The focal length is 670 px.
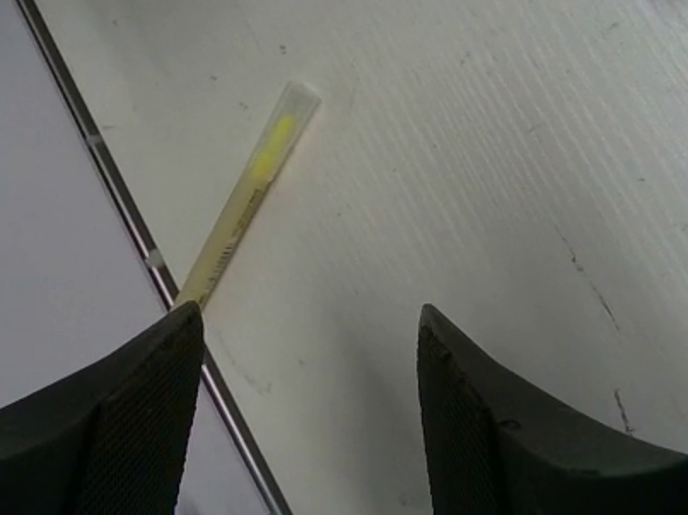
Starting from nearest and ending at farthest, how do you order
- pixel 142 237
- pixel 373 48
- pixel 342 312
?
pixel 373 48 → pixel 342 312 → pixel 142 237

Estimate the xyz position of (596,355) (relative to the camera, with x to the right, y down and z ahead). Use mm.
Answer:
(82, 32, 218)

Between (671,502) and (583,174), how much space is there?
18.4cm

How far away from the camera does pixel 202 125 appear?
0.914 ft

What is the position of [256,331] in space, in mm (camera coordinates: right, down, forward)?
(-36, 31, 280)

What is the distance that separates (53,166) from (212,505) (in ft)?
0.584

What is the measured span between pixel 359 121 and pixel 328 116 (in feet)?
0.043

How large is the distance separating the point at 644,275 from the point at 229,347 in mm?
167

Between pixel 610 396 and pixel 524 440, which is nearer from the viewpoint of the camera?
pixel 524 440

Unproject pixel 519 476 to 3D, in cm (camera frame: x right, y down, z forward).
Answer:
(1.7, 2.1, 6.5)

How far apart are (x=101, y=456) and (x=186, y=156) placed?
0.699ft

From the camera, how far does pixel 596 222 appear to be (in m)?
0.213

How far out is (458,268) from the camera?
23.6 centimetres

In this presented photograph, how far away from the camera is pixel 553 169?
216 mm

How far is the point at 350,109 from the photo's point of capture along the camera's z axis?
24.6 cm

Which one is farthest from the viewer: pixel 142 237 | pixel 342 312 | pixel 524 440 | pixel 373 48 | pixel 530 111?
pixel 142 237

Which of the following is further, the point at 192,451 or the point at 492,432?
the point at 192,451

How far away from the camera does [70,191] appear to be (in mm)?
319

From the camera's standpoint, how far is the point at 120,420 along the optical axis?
92 mm

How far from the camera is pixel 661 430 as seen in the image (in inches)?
8.36

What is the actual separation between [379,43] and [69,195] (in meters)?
0.173

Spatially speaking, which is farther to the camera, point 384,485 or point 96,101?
point 96,101

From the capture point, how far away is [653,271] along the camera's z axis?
0.207m
